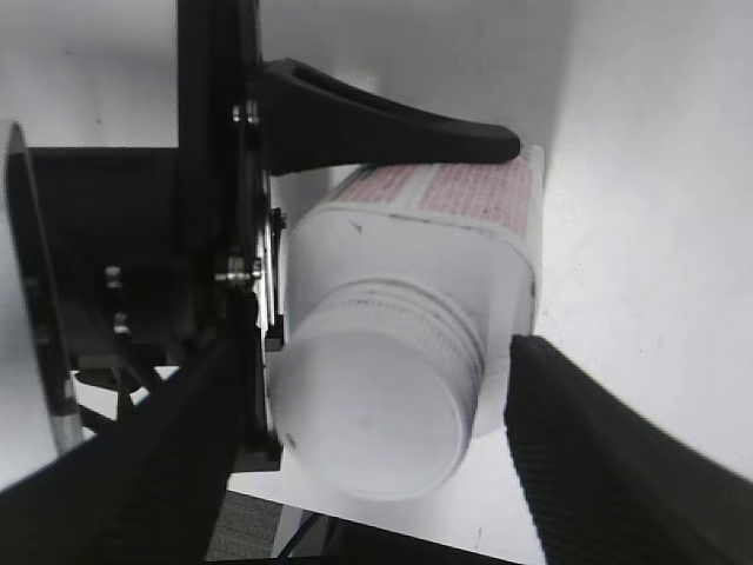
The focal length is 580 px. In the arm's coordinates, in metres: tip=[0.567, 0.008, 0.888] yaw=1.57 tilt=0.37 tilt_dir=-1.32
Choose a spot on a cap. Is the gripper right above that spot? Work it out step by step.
Cap: pixel (381, 407)
Spot straight below the gripper: (373, 382)
Offset right in the image: about 0.007 m
Offset up in the image: about 0.010 m (as if seen from straight overhead; perspective puts the point's pixel below the landing spot)
Image right, in the arm's axes = (cos(yaw), sin(yaw)) = (cos(1.57), sin(1.57)) = (0.001, 1.000)
Image up, in the arm's axes = (-sin(yaw), cos(yaw)) = (-1.000, 0.001)
Move = offset right * image right + offset up * image up = 0.007 * (0.001, 1.000) + 0.010 * (-1.000, 0.001) = (-0.010, 0.007) m
Target = tip + move = (0.567, 0.008) + (-0.010, 0.007) = (0.557, 0.015) m
Length of the move = sqrt((-0.010)^2 + 0.007^2) = 0.012 m
Lined up (within 0.02 m)? 0.012 < 0.02, so yes
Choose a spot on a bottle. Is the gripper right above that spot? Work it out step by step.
Bottle: pixel (471, 224)
Spot straight below the gripper: (373, 382)
Offset right in the image: about 0.014 m
Offset up in the image: about 0.030 m
Image right, in the arm's axes = (cos(yaw), sin(yaw)) = (cos(1.57), sin(1.57)) = (0.001, 1.000)
Image up, in the arm's axes = (-sin(yaw), cos(yaw)) = (-1.000, 0.001)
Move = offset right * image right + offset up * image up = 0.014 * (0.001, 1.000) + 0.030 * (-1.000, 0.001) = (-0.030, 0.014) m
Target = tip + move = (0.567, 0.008) + (-0.030, 0.014) = (0.537, 0.022) m
Length of the move = sqrt((-0.030)^2 + 0.014^2) = 0.033 m
Lined up (within 0.02 m)? 0.033 >= 0.02, so no
